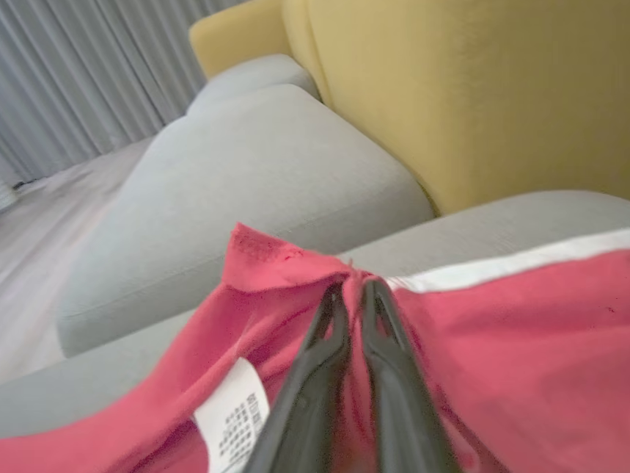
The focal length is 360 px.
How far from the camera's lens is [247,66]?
2185mm

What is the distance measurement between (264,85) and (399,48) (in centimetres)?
110.7

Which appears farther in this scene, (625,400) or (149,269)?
(149,269)

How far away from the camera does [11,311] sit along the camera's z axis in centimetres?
137.7

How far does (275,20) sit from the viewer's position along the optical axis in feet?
7.650

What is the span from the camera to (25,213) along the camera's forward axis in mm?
2580

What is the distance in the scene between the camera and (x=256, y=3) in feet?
7.723

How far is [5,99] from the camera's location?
3.178 m

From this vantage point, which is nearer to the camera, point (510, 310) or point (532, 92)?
point (510, 310)

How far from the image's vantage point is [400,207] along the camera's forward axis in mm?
504

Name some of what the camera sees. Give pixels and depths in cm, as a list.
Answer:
- red garment (579,352): 12.3 cm

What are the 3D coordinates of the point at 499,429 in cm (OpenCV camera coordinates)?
(6.2, 6.4, 11.0)

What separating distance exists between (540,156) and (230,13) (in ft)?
8.107

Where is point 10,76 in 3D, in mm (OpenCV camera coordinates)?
(-2403, -1266, 3104)

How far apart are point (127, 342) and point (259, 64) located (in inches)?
79.78

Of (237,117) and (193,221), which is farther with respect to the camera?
(237,117)

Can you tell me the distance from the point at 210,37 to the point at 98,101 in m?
1.435

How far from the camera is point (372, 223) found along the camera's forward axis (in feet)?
1.612
